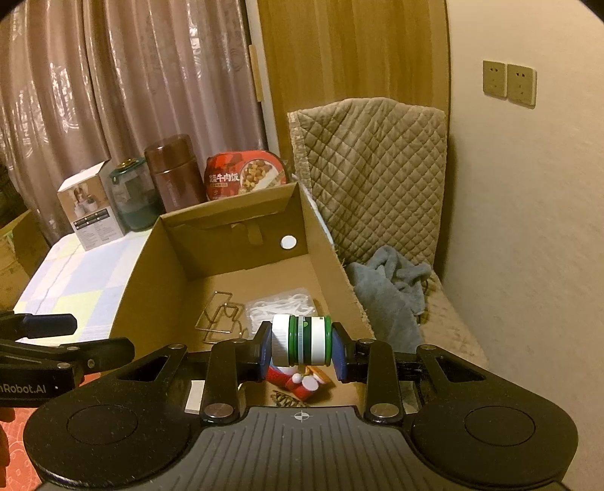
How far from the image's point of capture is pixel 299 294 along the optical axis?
35.4cm

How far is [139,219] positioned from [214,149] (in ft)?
2.90

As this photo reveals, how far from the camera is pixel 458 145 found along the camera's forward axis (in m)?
0.67

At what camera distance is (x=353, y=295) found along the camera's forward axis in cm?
20.9

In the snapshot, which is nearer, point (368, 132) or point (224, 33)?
point (368, 132)

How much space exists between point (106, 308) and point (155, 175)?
30.0 centimetres

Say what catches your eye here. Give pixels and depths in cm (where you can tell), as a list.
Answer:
- wire rack (221, 315)
- padded chair (374, 181): 67.3 cm
- grey towel (389, 291): 60.3 cm
- open cardboard box (151, 272): 31.5 cm

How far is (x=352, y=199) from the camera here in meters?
0.69

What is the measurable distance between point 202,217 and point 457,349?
0.64 meters

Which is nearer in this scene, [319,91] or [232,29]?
[319,91]

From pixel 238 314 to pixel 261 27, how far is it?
60.2 centimetres

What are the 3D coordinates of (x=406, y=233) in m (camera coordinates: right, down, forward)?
(0.295, -0.079, 0.757)

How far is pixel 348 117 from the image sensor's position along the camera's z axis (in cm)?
58.9

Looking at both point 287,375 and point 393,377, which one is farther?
point 287,375

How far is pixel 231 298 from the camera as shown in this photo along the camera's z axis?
0.40 meters

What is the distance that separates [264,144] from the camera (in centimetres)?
138.2

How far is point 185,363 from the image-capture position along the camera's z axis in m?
0.08

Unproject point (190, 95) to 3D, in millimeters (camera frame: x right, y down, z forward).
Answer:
(-551, -833, 1165)
